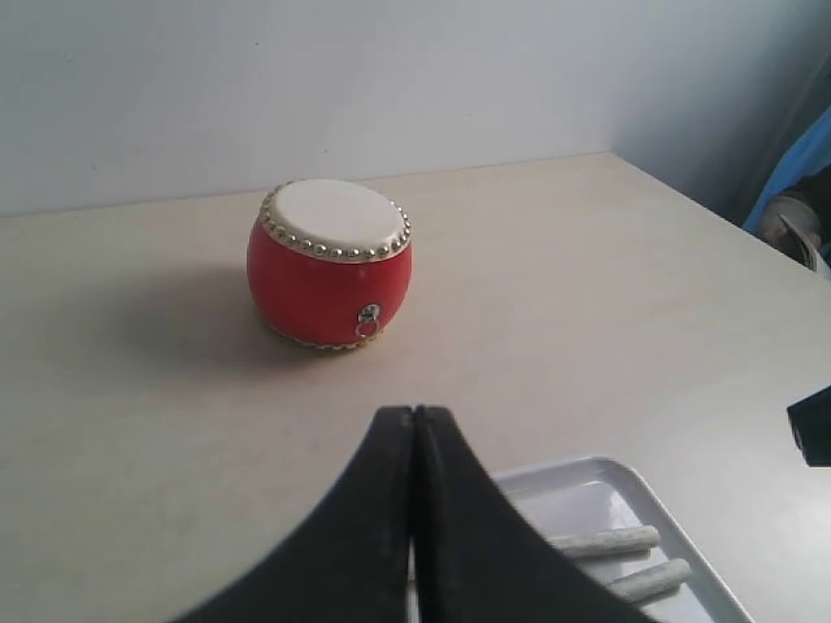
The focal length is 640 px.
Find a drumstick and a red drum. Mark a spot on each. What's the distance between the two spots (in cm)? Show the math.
Drumstick: pixel (662, 578), depth ~ 41.9 cm
Red drum: pixel (330, 249), depth ~ 47.6 cm
Gap in the image plane ~ 31.1 cm
Depth gap = 47.6 - 41.9 = 5.7 cm
Distance = sqrt(gap in the image plane**2 + depth gap**2) = sqrt(31.1**2 + 5.7**2) = 31.6 cm
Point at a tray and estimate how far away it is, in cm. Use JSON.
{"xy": [587, 493], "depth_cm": 46.4}
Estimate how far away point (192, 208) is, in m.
0.68
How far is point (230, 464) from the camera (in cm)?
42.6
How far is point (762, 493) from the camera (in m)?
0.50
